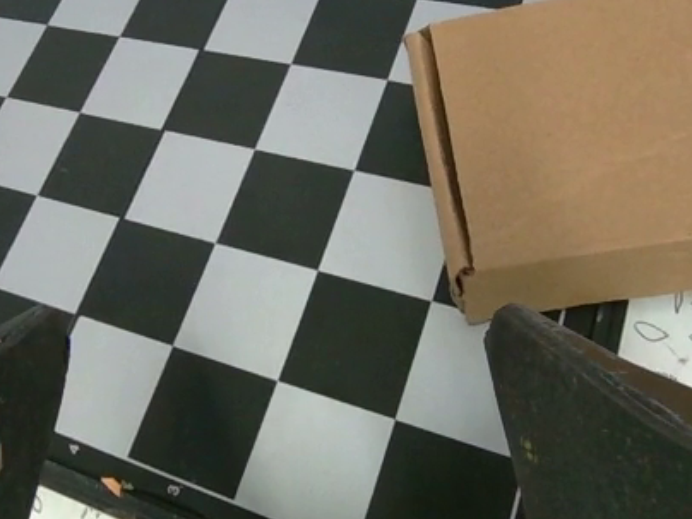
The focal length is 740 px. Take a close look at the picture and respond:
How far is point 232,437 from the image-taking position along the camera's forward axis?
212 millimetres

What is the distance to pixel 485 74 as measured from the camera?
0.21 m

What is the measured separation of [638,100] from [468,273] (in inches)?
2.59

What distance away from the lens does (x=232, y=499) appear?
206 millimetres

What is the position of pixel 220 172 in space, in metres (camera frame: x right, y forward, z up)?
(-0.043, 0.247, 0.030)

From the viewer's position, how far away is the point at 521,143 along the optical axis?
0.20 meters

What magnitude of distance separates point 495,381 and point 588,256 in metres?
0.06

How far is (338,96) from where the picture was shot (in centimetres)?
25.0

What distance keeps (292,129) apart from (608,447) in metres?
0.17

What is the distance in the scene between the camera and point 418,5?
0.26m

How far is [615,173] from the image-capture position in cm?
19.5

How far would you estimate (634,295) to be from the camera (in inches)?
8.05

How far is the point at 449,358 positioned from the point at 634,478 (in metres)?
0.12

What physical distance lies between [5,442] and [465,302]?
0.12 metres

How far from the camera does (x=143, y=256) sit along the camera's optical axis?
23.9 centimetres

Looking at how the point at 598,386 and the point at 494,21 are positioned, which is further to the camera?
the point at 494,21

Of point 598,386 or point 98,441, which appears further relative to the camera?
point 98,441

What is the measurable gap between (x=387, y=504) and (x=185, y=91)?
156 mm

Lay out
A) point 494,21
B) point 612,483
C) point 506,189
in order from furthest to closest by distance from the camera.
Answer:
point 494,21
point 506,189
point 612,483

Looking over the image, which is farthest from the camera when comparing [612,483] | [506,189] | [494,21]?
[494,21]

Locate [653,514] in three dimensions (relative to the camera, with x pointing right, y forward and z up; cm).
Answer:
(3.5, 8.9, -2.9)

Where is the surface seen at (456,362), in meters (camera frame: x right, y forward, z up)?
(0.030, 0.212, -0.028)

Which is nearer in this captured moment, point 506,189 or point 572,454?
point 572,454
